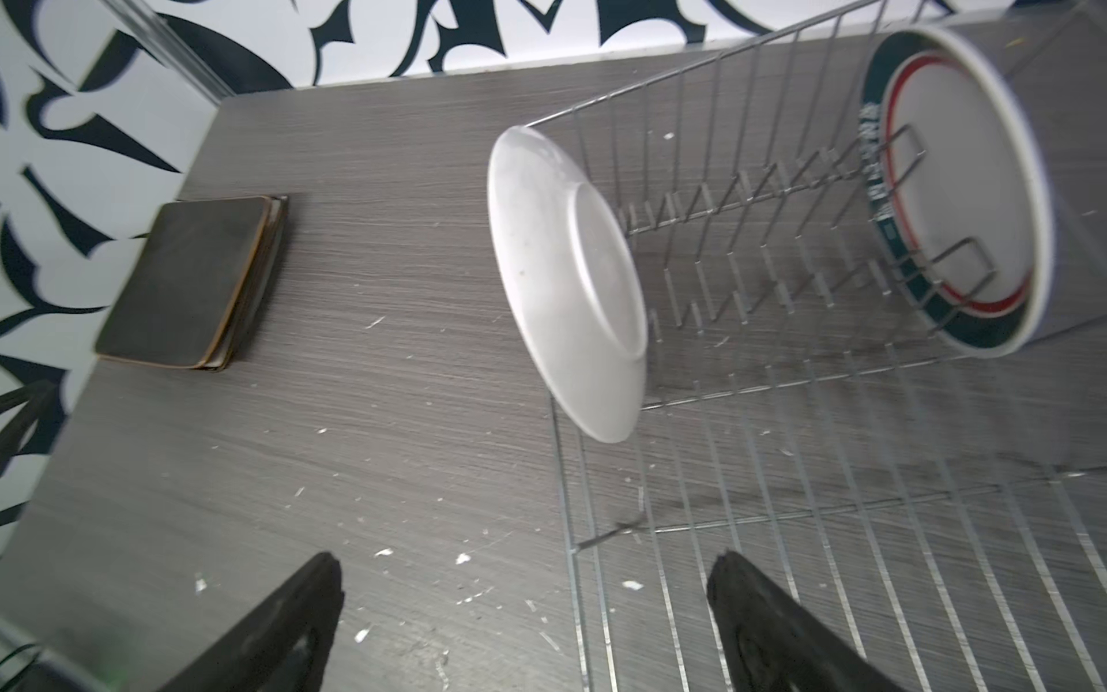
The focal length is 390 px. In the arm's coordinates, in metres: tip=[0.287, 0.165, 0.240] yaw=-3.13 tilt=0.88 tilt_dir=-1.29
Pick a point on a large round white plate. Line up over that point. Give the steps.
Large round white plate: pixel (563, 255)
Spot straight below the gripper: (613, 531)
Gap right in the picture: about 0.000 m
Gap up in the picture: about 0.125 m
Picture right, in the arm's axes = (cos(yaw), sin(yaw)) = (cos(-3.13), sin(-3.13)) = (-1.000, -0.012)
Picture up, in the arm's axes = (-sin(yaw), cos(yaw)) = (0.012, -1.000)
Move = gap right * picture right + gap up * picture up = 0.000 * (-1.000, -0.012) + 0.125 * (0.012, -1.000) = (0.002, -0.125) m
Goal = tip + move = (0.287, 0.165) + (0.002, -0.125) = (0.289, 0.040) m
Distance to move = sqrt(0.002^2 + (-0.125)^2) = 0.125 m
Lined up before the move (within 0.02 m)? 0.125 >= 0.02, so no
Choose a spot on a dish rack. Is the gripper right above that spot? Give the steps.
Dish rack: pixel (897, 469)
Spot straight below the gripper: (613, 531)
Gap right in the picture: about 0.191 m
Gap up in the picture: about 0.037 m
Picture right, in the arm's axes = (cos(yaw), sin(yaw)) = (cos(-3.13), sin(-3.13)) = (-1.000, -0.012)
Picture up, in the arm's axes = (-sin(yaw), cos(yaw)) = (0.012, -1.000)
Move = gap right * picture right + gap up * picture up = 0.191 * (-1.000, -0.012) + 0.037 * (0.012, -1.000) = (-0.191, -0.039) m
Goal = tip + move = (0.287, 0.165) + (-0.191, -0.039) = (0.096, 0.126) m
Distance to move = sqrt((-0.191)^2 + (-0.039)^2) = 0.195 m
Lined up (within 0.02 m)? 0.195 >= 0.02, so no
